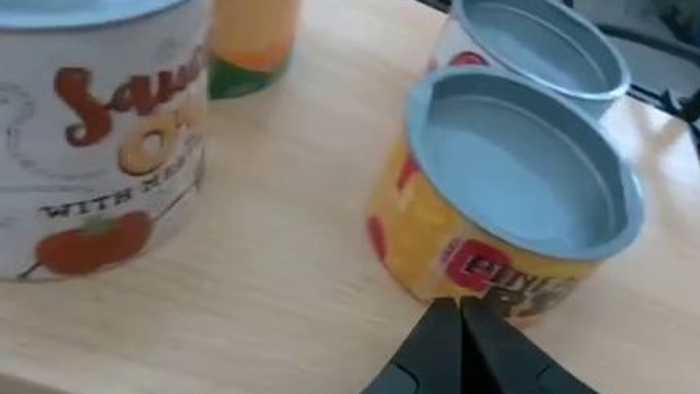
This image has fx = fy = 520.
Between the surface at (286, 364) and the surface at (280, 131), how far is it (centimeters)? 7.2 cm.
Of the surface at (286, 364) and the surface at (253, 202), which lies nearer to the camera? The surface at (286, 364).
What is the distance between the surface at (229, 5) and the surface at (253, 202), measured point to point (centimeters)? 4.9 cm.
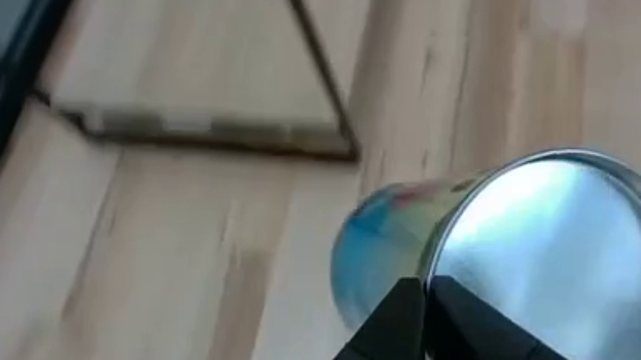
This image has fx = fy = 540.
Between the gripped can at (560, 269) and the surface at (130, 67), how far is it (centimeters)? 31.9 cm.
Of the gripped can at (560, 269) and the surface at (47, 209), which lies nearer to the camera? The gripped can at (560, 269).
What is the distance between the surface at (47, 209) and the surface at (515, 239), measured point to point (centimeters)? 36.0 cm.
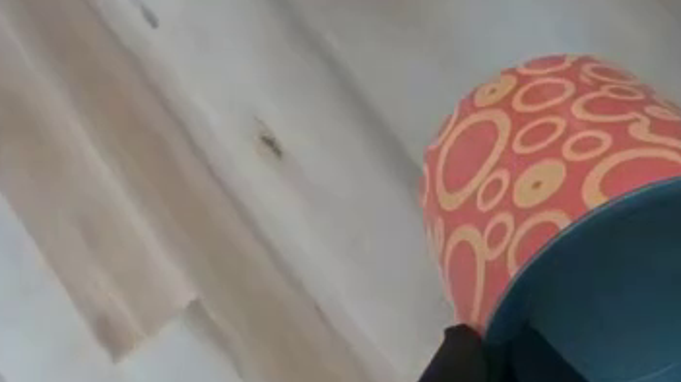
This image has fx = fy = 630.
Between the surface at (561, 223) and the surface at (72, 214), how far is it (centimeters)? 22.7 cm.
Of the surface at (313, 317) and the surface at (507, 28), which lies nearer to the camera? The surface at (507, 28).
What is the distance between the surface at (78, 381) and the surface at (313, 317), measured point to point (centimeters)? 10.0 cm.
